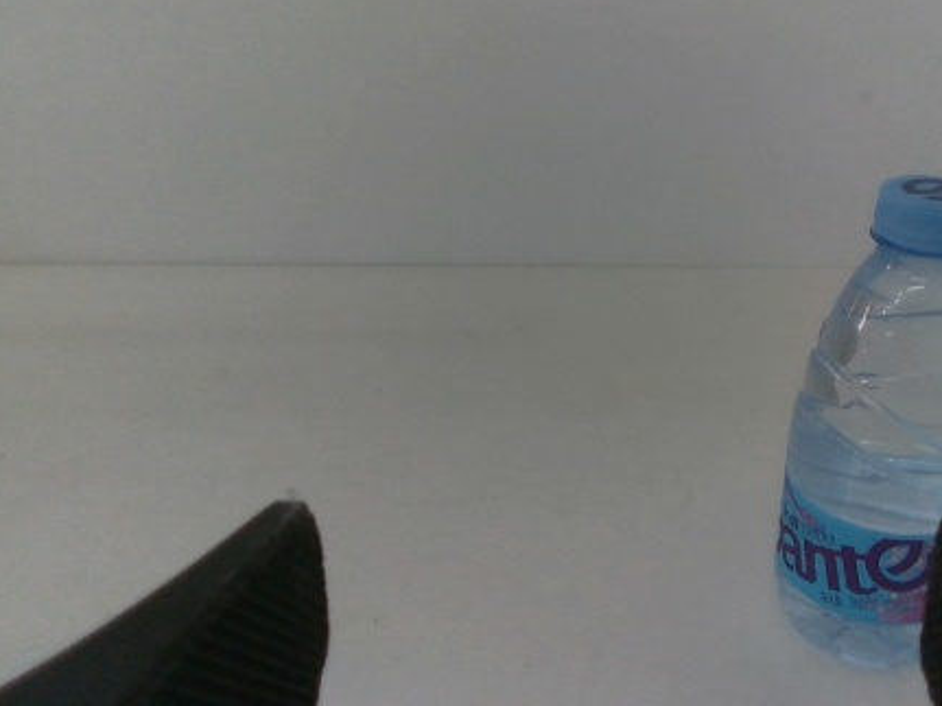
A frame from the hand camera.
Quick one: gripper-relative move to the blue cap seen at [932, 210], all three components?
right 4 in, up 0 in, forward 7 in
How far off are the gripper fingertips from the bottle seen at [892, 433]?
8 in
